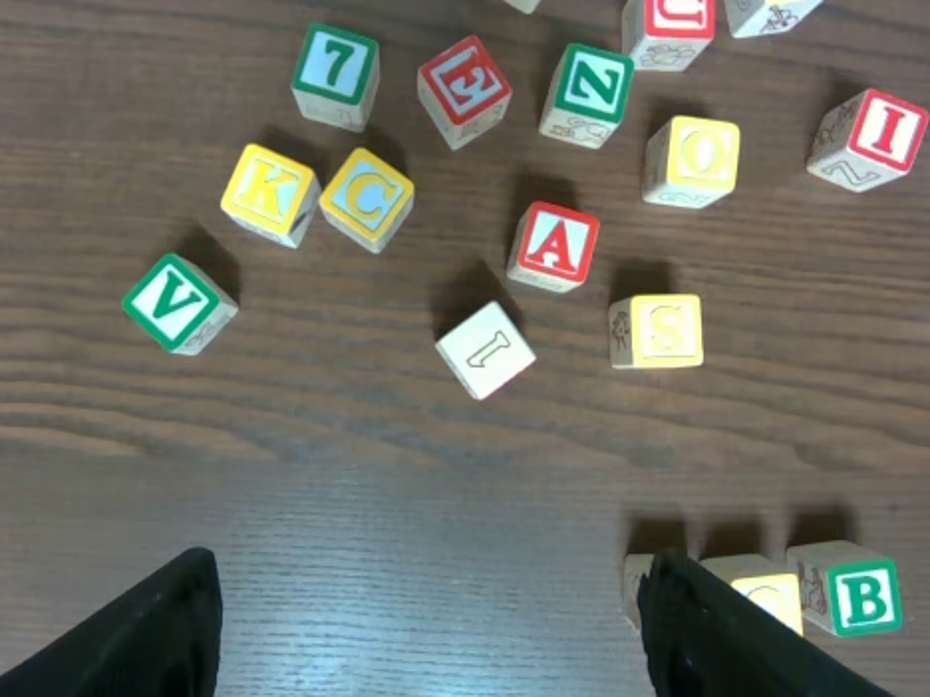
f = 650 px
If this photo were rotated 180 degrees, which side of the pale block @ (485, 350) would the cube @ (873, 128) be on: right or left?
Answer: left
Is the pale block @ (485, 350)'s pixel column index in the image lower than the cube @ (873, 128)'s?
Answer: yes
